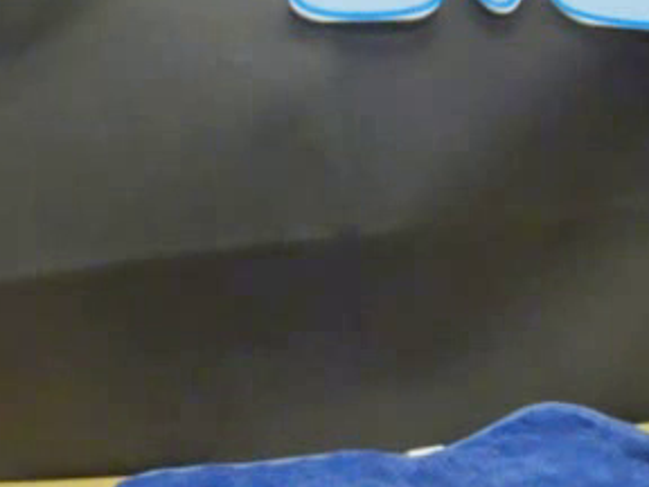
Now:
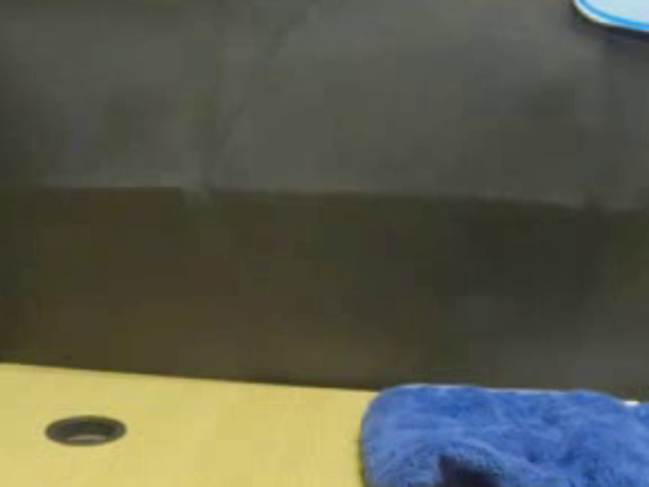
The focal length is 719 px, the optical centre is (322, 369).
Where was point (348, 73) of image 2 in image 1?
[52, 136]
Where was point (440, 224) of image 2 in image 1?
[176, 282]
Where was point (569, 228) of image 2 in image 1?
[326, 261]
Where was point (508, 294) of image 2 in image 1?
[270, 346]
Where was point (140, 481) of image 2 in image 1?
out of view
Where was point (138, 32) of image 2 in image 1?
out of view
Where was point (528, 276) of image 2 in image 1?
[289, 322]
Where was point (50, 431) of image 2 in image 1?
out of view
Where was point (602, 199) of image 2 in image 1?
[360, 221]
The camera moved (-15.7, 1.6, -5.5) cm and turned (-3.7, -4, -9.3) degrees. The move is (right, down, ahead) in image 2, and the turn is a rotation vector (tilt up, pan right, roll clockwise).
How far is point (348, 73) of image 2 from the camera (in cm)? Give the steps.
In image 1: (52, 136)
Lens distortion: too large to triangulate
Estimated depth ≈ 55.8 cm
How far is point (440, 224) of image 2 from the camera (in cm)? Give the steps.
In image 1: (176, 282)
Lens distortion: too large to triangulate
Estimated depth ≈ 59.4 cm
